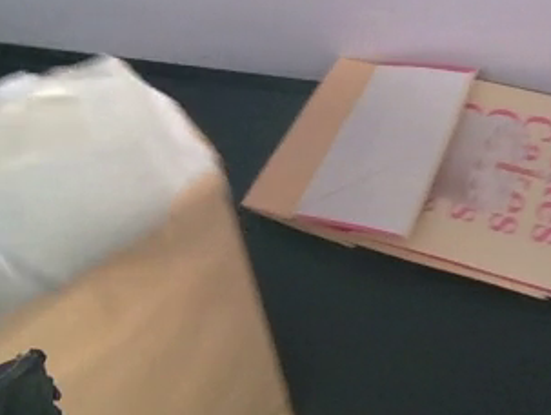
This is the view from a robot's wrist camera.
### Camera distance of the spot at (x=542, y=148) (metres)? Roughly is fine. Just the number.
0.60

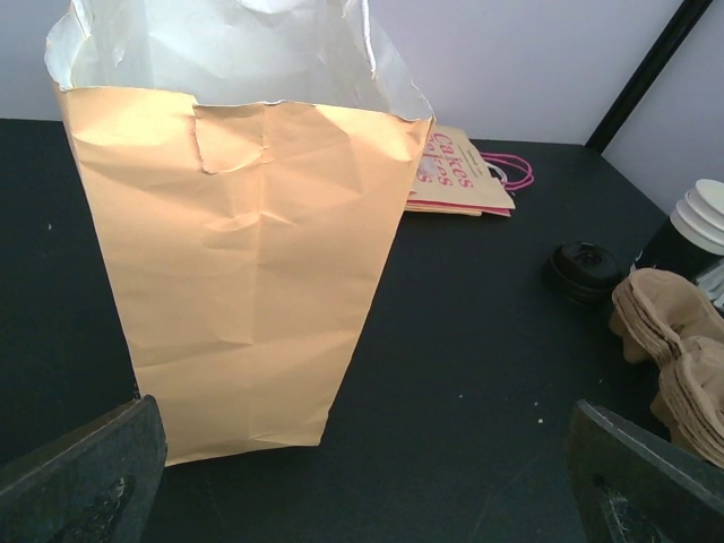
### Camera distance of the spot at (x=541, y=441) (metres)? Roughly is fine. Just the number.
0.40

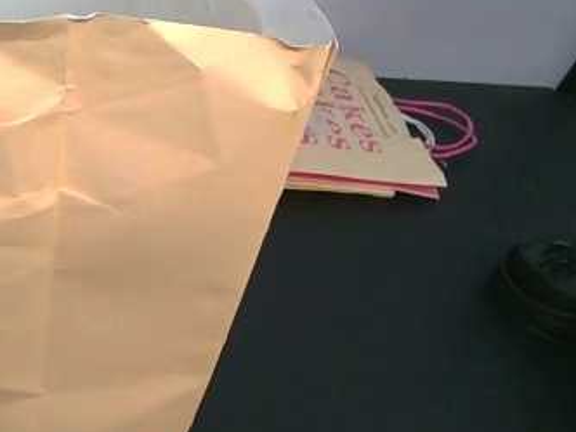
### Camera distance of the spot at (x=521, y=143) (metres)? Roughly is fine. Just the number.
0.81

